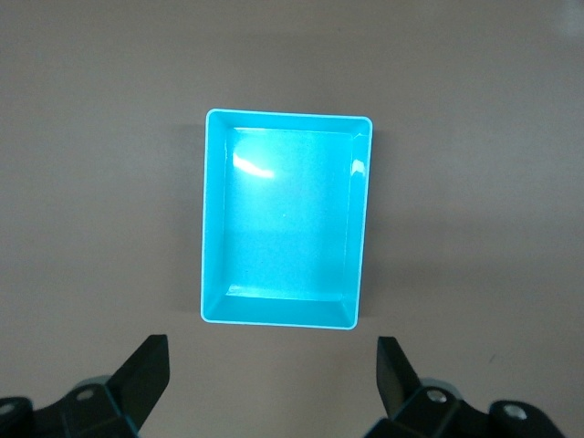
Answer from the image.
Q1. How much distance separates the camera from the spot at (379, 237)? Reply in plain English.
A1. Looks like 24.7 inches.

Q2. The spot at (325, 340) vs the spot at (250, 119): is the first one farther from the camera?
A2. Yep

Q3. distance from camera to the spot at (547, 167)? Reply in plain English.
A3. It's about 24.2 inches away.

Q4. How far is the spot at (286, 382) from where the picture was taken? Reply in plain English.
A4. Depth: 25.8 inches.

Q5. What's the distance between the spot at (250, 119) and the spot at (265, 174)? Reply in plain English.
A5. approx 4.2 inches

